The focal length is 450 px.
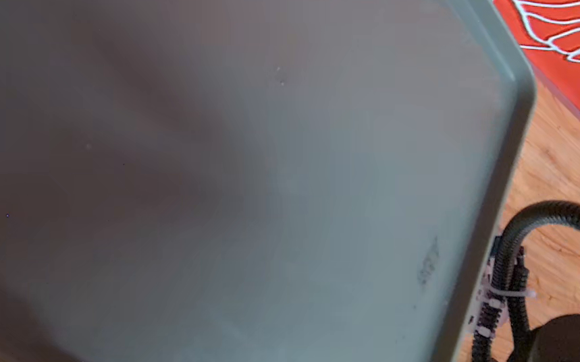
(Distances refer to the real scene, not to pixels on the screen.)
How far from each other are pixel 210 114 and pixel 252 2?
0.038m

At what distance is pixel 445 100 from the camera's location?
0.197m

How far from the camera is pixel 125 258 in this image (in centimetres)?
11.2

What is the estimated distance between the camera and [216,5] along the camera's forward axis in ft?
0.433

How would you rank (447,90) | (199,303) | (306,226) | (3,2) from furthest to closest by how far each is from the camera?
(447,90)
(306,226)
(199,303)
(3,2)

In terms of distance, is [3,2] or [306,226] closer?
[3,2]

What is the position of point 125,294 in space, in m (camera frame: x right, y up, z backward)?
(-0.042, -0.027, -0.111)

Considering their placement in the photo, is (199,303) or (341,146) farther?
(341,146)

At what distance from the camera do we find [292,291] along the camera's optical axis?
0.144 metres

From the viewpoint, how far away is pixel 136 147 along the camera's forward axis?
0.377 ft

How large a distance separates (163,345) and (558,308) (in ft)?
2.409

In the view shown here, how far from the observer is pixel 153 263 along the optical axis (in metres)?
0.116

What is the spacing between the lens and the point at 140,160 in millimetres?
115

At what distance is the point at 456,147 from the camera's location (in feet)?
0.657

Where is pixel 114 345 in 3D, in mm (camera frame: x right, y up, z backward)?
(-44, -38, -109)

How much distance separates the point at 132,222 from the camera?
0.113 meters

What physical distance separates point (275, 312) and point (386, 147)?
0.235ft

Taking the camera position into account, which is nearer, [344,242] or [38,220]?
[38,220]

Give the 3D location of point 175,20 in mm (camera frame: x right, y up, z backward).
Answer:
(-33, 43, -124)

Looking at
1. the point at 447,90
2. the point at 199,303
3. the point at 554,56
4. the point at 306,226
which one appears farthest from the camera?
the point at 554,56

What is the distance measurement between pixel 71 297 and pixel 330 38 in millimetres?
113

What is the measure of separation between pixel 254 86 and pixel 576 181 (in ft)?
2.546

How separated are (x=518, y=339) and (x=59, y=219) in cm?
23.2
